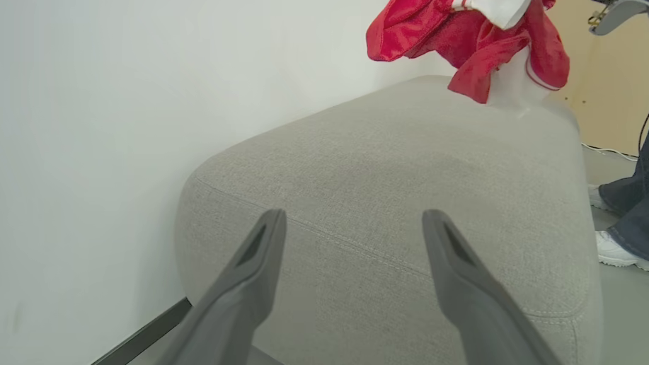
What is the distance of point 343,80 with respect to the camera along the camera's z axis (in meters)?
0.795

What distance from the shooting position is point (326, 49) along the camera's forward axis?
707 mm

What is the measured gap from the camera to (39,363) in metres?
0.458

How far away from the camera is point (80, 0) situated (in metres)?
0.362

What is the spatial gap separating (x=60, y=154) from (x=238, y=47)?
10.92 inches

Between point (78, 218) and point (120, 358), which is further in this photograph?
point (120, 358)

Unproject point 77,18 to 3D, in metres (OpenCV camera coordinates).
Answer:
(-0.255, -0.169, 0.367)

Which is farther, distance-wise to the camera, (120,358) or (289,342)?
(120,358)

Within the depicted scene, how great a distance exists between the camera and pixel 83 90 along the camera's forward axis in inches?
15.59

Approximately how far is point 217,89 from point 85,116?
0.182m

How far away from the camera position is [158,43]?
444 millimetres

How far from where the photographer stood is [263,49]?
583mm

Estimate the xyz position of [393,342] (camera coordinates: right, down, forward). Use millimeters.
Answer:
(66, 153, 329)

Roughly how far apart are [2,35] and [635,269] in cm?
119.6

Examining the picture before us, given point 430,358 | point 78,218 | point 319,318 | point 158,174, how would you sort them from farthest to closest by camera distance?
point 158,174 > point 78,218 > point 319,318 > point 430,358

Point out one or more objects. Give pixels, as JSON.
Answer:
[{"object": "bright red white-trimmed garment", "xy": [468, 31]}]

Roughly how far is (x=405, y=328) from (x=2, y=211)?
1.390ft

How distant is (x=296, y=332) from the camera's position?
0.386 meters
